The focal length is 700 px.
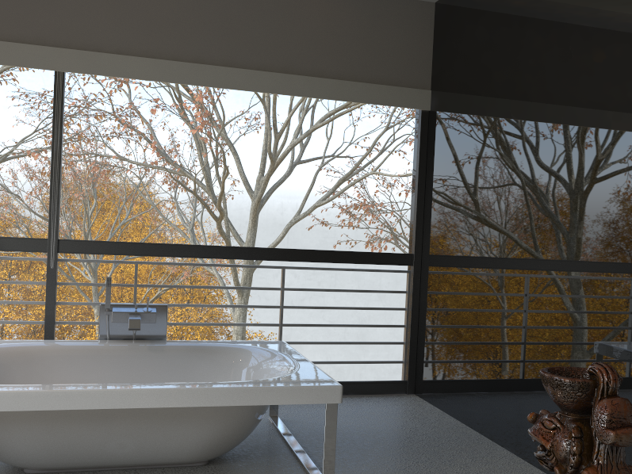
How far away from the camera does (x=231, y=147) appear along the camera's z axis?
60.4ft

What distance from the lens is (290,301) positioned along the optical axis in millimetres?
6834

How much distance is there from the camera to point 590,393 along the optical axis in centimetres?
77

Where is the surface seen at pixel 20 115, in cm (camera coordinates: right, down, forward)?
(-270, -111, 657)

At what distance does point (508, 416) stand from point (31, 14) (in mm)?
3906

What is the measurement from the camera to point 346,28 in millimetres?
5174

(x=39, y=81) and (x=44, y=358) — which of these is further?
(x=39, y=81)

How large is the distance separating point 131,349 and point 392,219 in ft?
12.8

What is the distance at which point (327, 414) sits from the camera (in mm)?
3227

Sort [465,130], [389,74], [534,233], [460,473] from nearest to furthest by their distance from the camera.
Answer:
[460,473] → [534,233] → [465,130] → [389,74]

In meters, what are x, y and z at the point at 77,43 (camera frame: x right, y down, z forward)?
(-1.57, -1.27, 4.72)

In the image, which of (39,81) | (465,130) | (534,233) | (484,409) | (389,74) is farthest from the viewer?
(39,81)

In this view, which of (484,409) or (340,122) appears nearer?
(484,409)

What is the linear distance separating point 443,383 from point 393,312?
244 cm

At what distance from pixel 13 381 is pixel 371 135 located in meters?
4.73

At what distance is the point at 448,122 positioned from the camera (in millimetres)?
5014

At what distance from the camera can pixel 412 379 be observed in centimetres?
536

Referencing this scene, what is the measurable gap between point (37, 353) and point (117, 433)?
100 cm

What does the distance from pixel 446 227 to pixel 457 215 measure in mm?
190

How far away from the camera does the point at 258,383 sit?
3222 mm

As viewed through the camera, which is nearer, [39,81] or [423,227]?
[423,227]

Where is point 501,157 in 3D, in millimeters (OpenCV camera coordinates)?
(1130, -485, 4248)

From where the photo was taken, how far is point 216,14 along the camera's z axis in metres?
4.94
